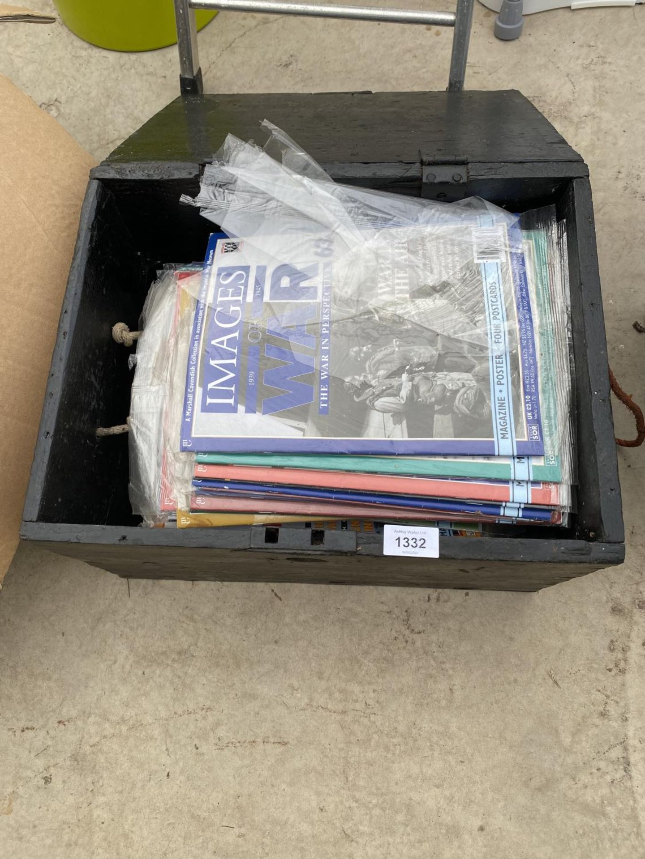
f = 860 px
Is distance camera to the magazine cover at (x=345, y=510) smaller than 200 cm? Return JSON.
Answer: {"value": true}
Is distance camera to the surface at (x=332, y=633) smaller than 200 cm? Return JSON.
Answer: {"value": true}
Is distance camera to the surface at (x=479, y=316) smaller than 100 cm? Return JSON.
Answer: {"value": true}
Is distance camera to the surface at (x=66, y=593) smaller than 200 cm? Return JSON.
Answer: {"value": true}
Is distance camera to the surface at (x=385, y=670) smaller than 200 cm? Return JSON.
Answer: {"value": true}
